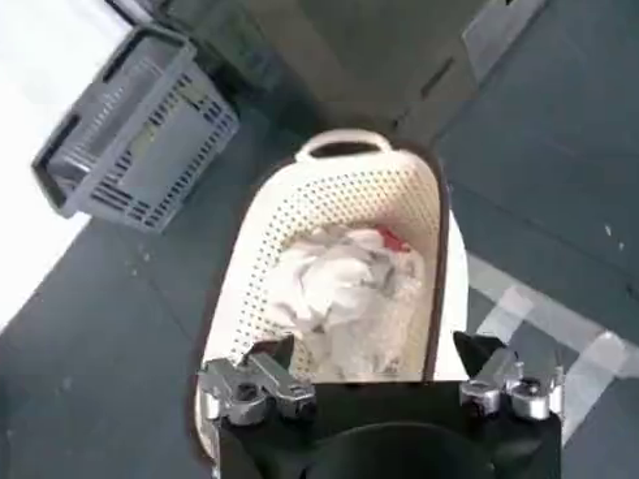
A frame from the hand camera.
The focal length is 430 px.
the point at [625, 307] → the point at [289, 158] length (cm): 45
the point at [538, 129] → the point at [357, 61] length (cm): 30
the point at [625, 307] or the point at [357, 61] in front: point at [625, 307]
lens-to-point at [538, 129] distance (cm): 63
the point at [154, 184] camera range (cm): 95
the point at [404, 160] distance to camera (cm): 50
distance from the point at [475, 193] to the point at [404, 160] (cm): 20
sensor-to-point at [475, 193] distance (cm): 64
